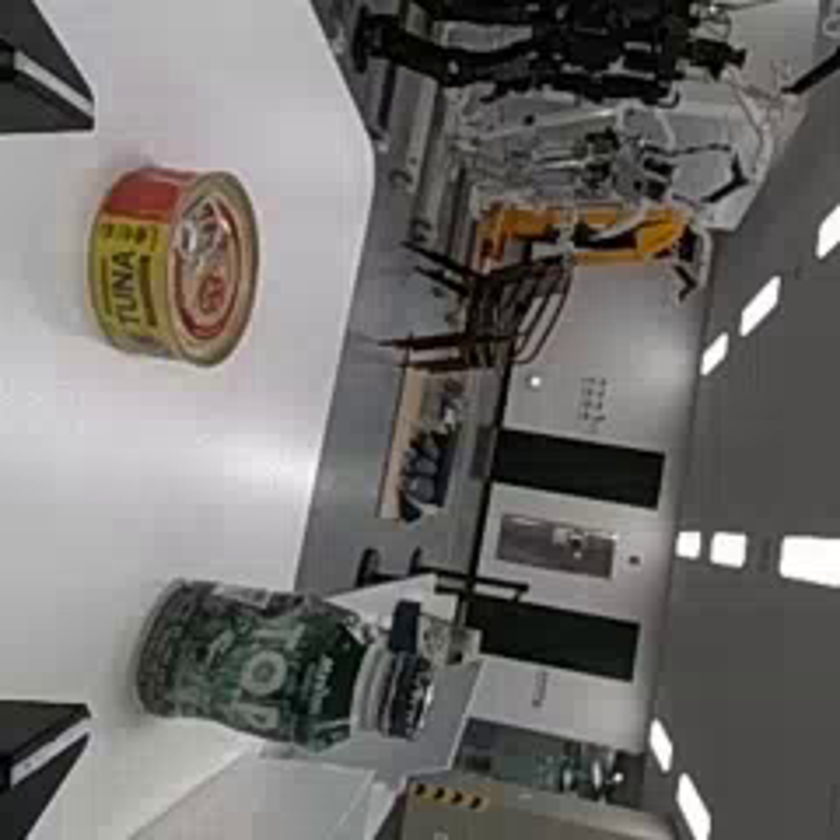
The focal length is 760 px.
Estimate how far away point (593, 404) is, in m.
9.759
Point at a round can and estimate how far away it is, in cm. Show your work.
Pixel: (176, 250)
Endpoints: (167, 356), (180, 171)
Size in the image = sqrt((180 - 167)^2 + (356 - 171)^2) = 185 px
Physical size: about 6.8 cm
Depth = focal length * physical size / size in the image = 760 * 6.8 / 185 = 27.9 cm
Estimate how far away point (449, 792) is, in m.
7.655
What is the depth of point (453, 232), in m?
5.141
